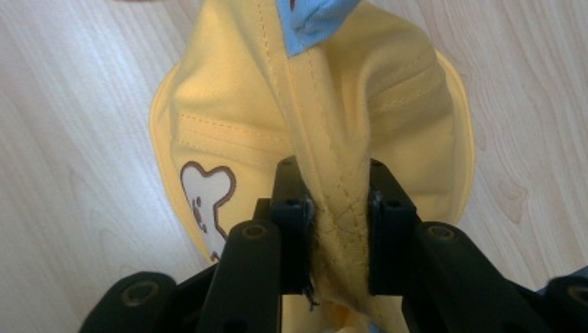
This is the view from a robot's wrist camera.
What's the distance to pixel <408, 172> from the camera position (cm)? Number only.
15.7
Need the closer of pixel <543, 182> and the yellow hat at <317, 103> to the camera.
yellow hat at <317, 103>
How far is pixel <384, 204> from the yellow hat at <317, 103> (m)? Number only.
0.031
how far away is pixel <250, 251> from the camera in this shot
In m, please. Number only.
0.066
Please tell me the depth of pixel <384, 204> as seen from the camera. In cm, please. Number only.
7.8
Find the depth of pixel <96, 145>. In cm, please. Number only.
22.2
